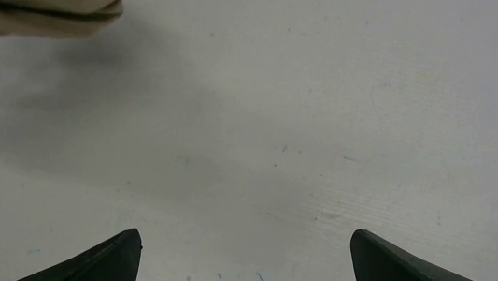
the tan cloth at (x=55, y=1) ahead of fingertips along the gripper's pointing direction: 9 inches
the tan cloth at (x=55, y=1) left-right relation to gripper: left
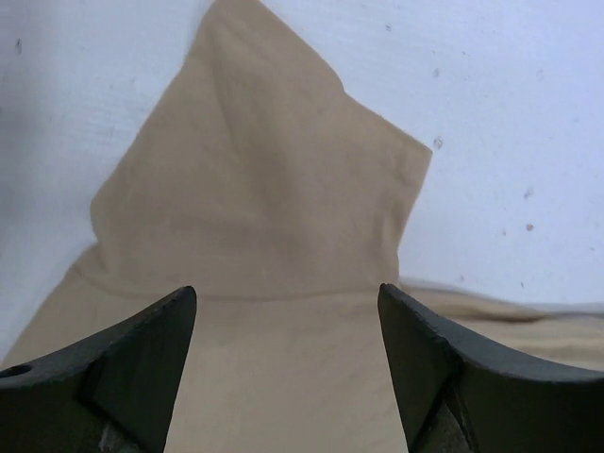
the tan cloth at (x=262, y=192) ahead of fingertips along the gripper's pointing direction: 4 inches
the tan cloth at (x=262, y=192) left-right relation to gripper: left
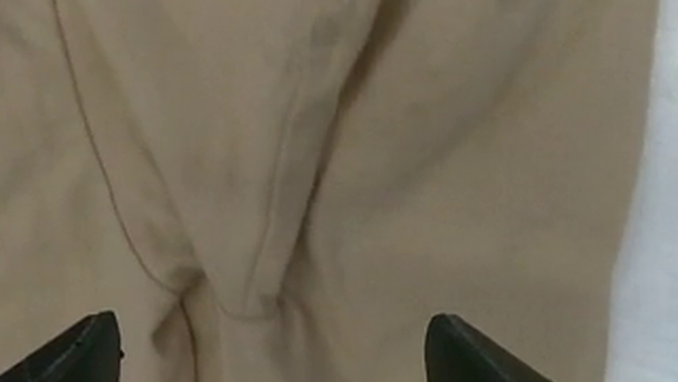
the tan cloth at (x=391, y=28) ahead of fingertips along the gripper's pointing direction: 4 inches
the tan cloth at (x=391, y=28) left-right relation to gripper: right
